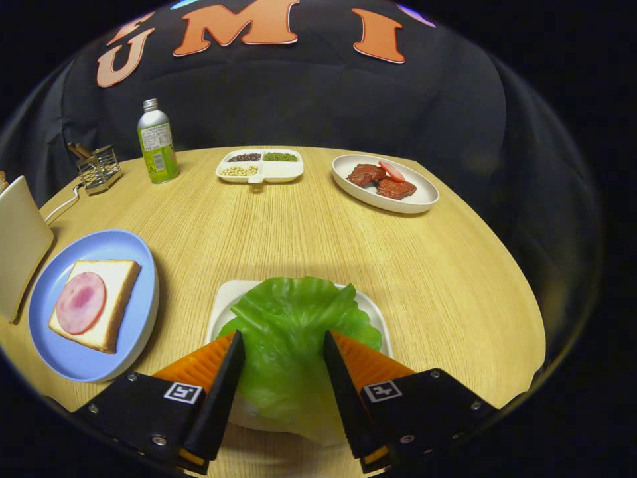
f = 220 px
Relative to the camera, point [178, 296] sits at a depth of 162 millimeters.
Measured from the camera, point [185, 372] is 72 millimeters away.
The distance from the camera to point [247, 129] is 540 millimeters.
